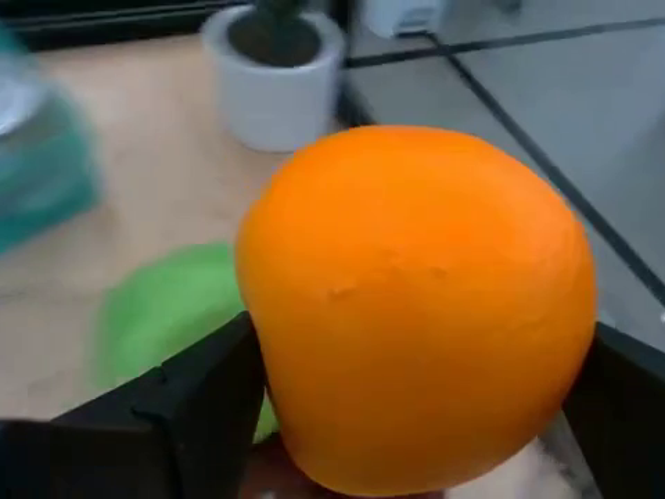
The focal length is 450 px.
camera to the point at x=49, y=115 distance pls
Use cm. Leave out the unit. 27.1
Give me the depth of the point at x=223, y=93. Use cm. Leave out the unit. 34.7
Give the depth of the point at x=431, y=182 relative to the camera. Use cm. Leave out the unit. 7.8
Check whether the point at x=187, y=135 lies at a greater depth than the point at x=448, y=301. Yes
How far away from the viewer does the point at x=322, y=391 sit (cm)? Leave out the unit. 7.6
